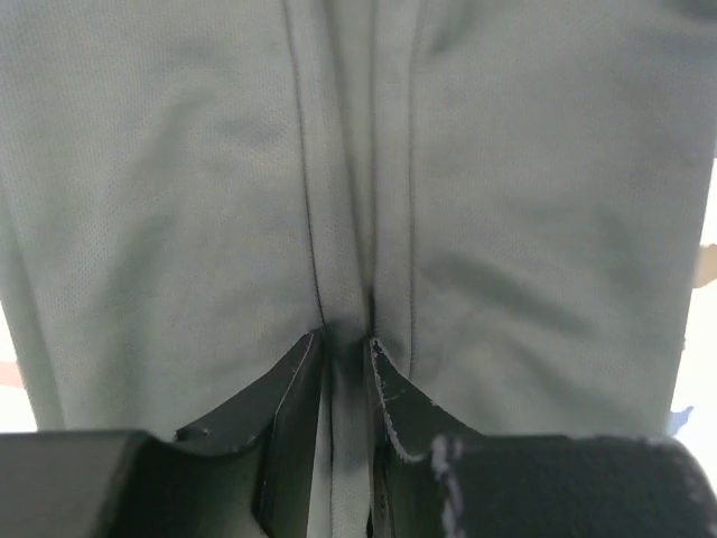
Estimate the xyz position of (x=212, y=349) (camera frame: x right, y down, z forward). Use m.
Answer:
(-0.053, 0.026, 0.150)

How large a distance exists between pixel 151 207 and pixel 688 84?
168mm

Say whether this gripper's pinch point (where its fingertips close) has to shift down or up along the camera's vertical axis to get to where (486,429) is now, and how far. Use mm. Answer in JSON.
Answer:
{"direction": "down", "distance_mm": 32}

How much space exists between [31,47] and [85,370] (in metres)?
0.102

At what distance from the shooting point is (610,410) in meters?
0.153

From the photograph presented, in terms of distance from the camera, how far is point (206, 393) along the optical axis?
15.4 centimetres

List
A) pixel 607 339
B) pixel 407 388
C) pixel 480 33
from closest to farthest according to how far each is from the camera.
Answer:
1. pixel 407 388
2. pixel 480 33
3. pixel 607 339

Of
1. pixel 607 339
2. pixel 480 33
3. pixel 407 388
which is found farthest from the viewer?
pixel 607 339

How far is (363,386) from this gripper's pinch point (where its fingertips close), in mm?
16

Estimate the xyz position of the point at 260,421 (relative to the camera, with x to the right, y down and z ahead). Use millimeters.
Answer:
(-19, 26, 77)

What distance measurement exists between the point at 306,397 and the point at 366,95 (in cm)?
9.0

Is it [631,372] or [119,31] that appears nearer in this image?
[119,31]

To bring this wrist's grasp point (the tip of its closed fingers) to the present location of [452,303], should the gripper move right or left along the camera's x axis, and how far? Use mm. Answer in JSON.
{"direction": "right", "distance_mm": 37}

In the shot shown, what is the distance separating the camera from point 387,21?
0.124m

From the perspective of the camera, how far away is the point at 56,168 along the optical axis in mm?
136

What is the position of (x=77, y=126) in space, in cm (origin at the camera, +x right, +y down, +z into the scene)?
(-8.9, -4.5, 13.4)

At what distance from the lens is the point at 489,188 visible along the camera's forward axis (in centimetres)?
13.6

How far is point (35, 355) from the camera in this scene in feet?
0.492

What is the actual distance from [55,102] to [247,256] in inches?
2.90

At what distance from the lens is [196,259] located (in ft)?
0.471

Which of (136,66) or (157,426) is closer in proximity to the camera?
(136,66)

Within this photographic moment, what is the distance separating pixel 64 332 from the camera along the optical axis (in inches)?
5.73

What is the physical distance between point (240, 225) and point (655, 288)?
0.138 metres

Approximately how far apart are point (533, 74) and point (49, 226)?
0.158 metres

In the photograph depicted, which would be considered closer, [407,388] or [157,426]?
[407,388]

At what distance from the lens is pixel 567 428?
0.509 ft

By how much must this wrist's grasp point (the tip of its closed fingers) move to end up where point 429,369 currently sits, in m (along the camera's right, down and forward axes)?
(0.030, 0.009, 0.004)
